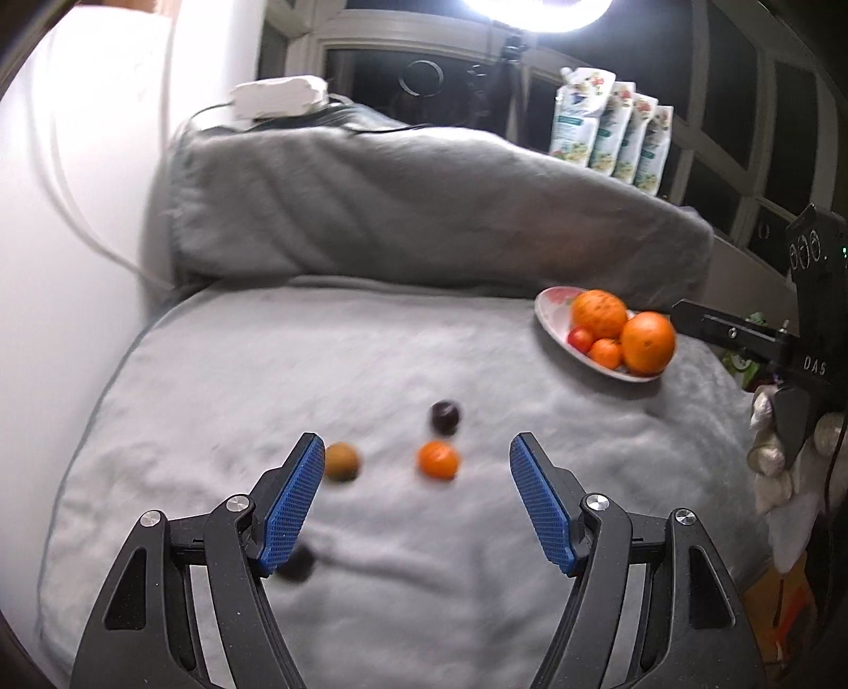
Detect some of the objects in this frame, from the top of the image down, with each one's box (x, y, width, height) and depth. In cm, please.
white refill pouch: [550, 67, 65, 99]; 40.5 cm
white power strip: [231, 76, 98, 44]; 26.7 cm
white refill pouch: [589, 82, 46, 94]; 41.4 cm
white refill pouch: [613, 93, 45, 91]; 43.3 cm
white plate: [534, 286, 124, 97]; 37.9 cm
large orange: [571, 290, 57, 50]; 31.7 cm
large orange: [621, 312, 55, 63]; 25.8 cm
red cherry tomato: [567, 326, 28, 28]; 31.8 cm
dark purple round fruit: [431, 400, 30, 36]; 23.3 cm
red cherry tomato: [418, 441, 42, 40]; 20.1 cm
brown round fruit: [324, 442, 37, 40]; 19.1 cm
dark purple round fruit: [276, 541, 40, 42]; 14.5 cm

